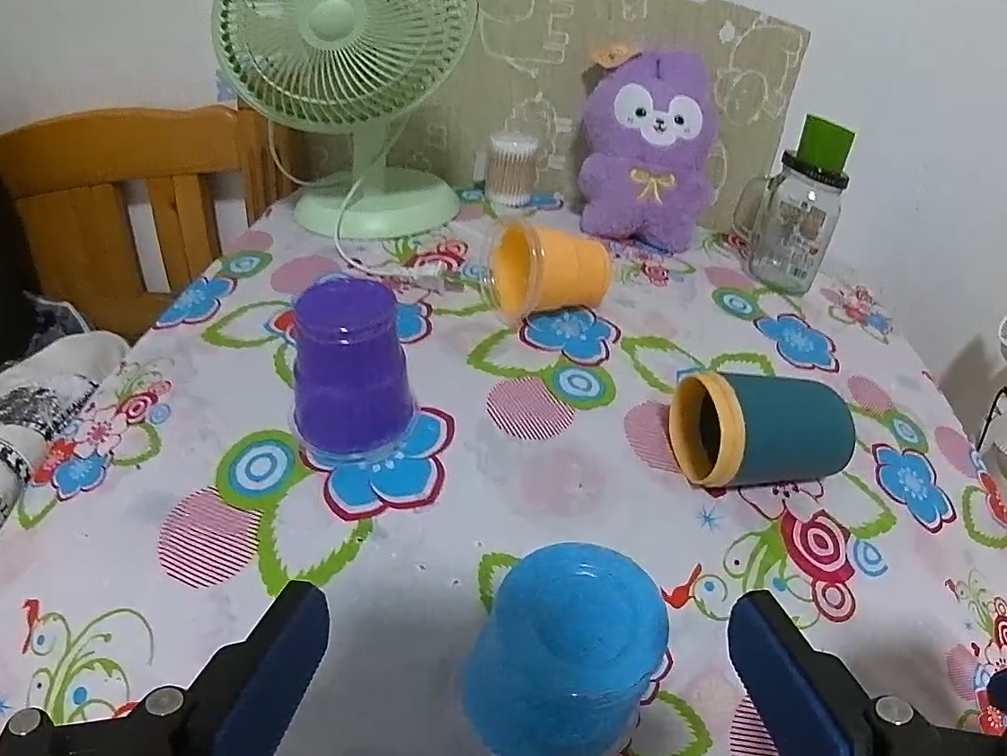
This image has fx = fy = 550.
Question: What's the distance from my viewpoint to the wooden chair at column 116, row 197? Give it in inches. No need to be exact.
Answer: around 23 in

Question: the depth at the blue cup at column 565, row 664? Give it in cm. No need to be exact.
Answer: around 14 cm

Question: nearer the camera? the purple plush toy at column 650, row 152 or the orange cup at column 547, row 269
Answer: the orange cup

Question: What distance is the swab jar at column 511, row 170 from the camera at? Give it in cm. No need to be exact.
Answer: around 55 cm

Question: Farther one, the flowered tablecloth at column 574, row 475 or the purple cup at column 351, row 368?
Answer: the flowered tablecloth

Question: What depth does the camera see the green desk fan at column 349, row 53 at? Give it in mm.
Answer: around 331 mm

